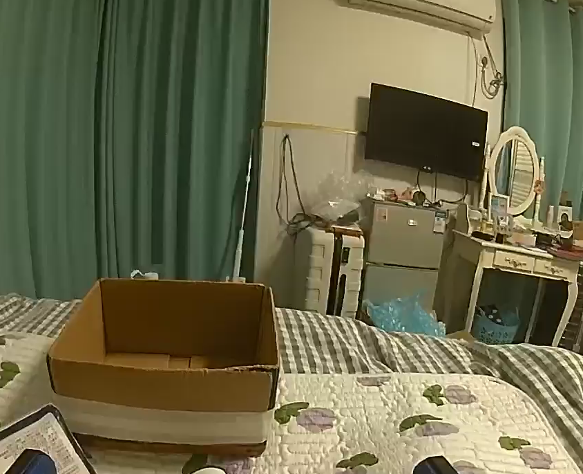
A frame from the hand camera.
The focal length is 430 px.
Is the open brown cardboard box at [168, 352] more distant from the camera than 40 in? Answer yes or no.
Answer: No
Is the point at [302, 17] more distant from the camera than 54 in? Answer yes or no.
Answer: Yes
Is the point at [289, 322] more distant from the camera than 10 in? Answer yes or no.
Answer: Yes
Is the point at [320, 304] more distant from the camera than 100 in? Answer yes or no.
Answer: No
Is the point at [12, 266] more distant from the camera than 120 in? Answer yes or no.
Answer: No
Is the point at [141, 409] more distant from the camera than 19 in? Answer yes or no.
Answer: No
